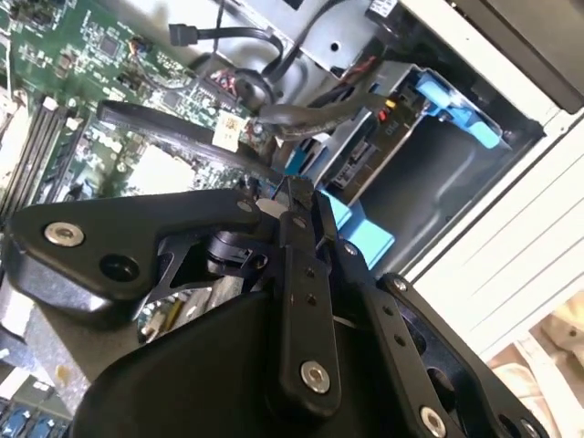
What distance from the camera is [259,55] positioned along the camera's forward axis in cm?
29.0

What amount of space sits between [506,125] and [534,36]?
0.041 meters

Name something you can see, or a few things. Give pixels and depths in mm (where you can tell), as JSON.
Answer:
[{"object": "flat gray cable", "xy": [310, 114]}, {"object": "disk", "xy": [361, 163], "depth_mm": 187}]

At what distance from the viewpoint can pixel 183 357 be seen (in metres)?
0.064

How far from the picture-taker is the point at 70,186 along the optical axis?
325mm

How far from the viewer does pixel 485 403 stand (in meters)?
0.080

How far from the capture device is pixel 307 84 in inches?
11.92

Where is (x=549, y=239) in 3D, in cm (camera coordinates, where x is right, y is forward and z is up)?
(27.3, 37.6, -2.3)

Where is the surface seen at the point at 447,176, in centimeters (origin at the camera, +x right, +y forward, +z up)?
(9.6, 22.0, 2.5)

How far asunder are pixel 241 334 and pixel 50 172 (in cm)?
30.2

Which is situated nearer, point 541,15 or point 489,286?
point 541,15

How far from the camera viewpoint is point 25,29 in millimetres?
274

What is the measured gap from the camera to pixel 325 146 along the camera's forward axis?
0.225 m

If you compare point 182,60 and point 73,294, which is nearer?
point 73,294

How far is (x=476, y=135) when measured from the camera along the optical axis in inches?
6.71

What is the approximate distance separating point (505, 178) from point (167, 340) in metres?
0.169

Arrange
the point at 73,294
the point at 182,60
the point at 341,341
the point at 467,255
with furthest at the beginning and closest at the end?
the point at 467,255, the point at 182,60, the point at 341,341, the point at 73,294

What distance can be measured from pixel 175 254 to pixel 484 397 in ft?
0.265
